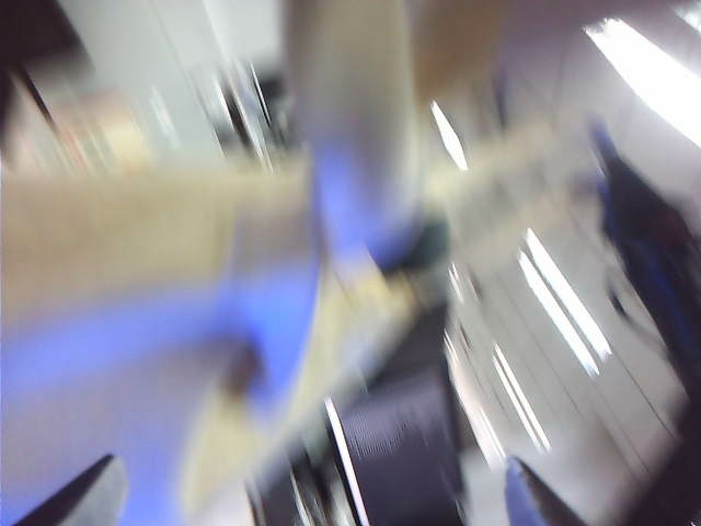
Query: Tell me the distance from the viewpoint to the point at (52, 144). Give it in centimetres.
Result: about 52.2 centimeters
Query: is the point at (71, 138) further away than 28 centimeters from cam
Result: yes
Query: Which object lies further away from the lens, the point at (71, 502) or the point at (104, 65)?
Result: the point at (104, 65)
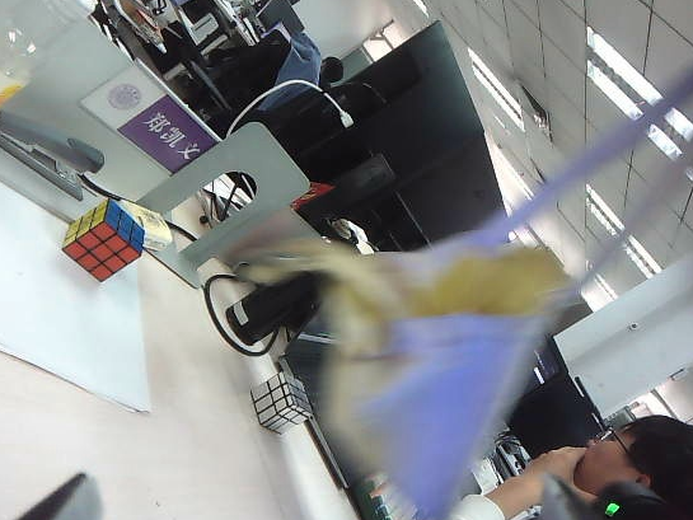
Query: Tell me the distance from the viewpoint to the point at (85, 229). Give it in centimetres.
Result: about 64.8 centimeters
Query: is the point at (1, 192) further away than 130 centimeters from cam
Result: no
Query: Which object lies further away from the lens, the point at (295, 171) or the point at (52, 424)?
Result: the point at (295, 171)
